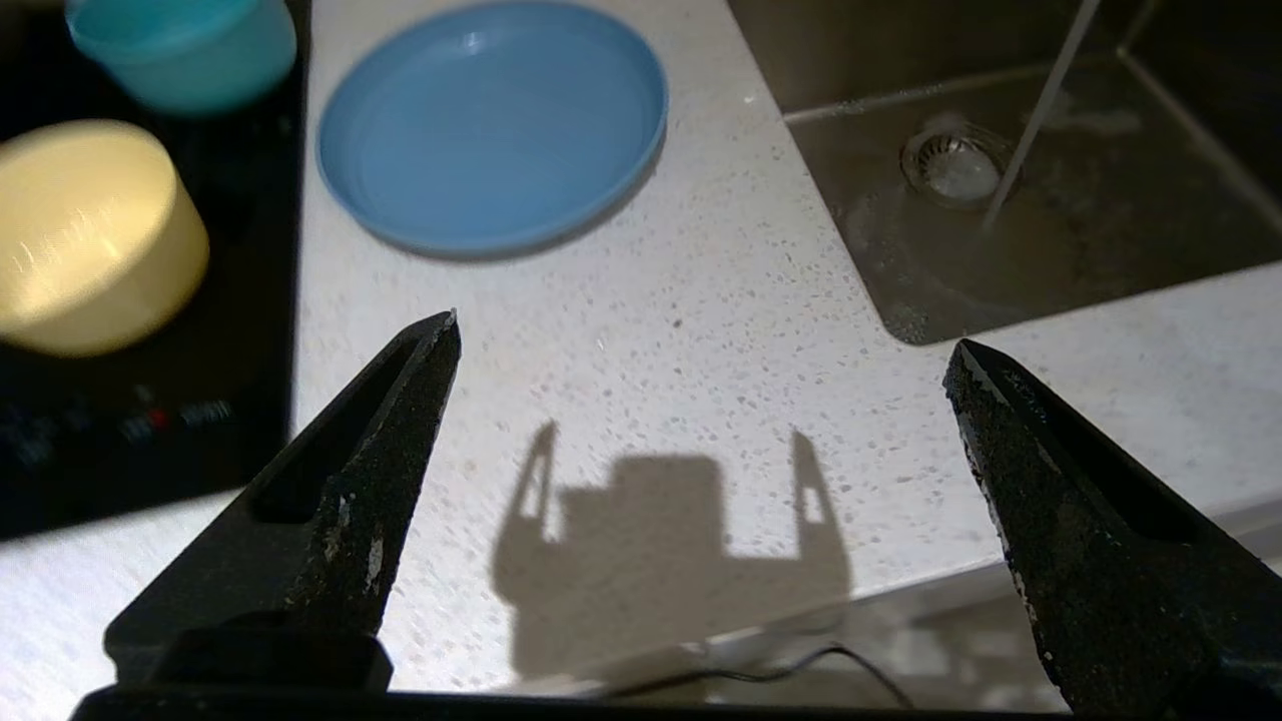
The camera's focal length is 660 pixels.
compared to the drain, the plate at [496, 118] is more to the left in this shot.
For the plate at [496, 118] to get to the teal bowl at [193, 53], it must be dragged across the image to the left.
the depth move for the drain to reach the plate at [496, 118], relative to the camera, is closer
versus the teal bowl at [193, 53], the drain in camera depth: farther
